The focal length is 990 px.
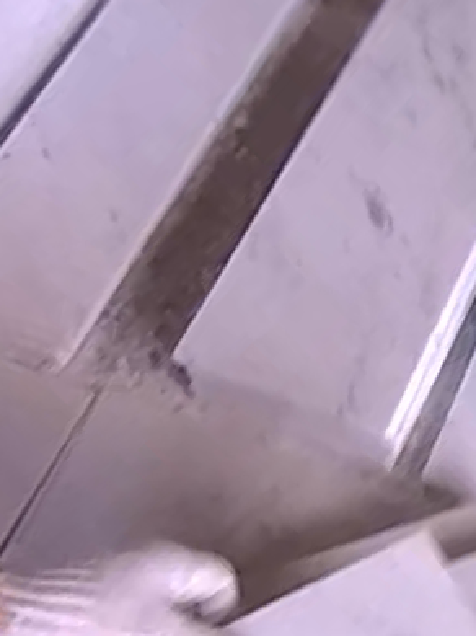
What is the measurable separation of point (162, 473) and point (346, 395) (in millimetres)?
145

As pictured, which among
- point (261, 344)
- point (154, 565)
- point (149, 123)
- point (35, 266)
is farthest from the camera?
point (149, 123)

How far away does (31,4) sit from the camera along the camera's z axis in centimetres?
90.2

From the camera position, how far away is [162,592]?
1.506 ft

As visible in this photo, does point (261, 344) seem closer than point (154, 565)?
No

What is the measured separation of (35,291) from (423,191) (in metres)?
0.303

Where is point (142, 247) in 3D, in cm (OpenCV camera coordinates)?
(-7.3, -5.4, 79.7)

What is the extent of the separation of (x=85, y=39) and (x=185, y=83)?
0.352 feet

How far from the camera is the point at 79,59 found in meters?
0.917

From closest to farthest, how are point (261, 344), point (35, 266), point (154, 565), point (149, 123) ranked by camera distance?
1. point (154, 565)
2. point (261, 344)
3. point (35, 266)
4. point (149, 123)

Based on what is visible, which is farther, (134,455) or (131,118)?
(131,118)

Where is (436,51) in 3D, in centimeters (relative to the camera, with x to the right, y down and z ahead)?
(15.3, -20.3, 78.2)

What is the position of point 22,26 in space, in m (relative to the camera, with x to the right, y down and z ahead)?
(-0.181, -0.244, 0.898)

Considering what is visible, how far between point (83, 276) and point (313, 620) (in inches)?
14.84

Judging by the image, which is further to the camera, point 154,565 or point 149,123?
point 149,123

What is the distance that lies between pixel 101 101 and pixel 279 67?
0.516 ft

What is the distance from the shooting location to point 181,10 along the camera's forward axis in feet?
3.105

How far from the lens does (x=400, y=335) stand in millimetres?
645

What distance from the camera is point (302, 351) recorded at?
0.647m

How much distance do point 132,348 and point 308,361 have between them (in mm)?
174

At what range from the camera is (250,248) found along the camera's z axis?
69.9cm

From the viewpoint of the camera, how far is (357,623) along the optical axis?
18.58 inches

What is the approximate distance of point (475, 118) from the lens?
735 millimetres
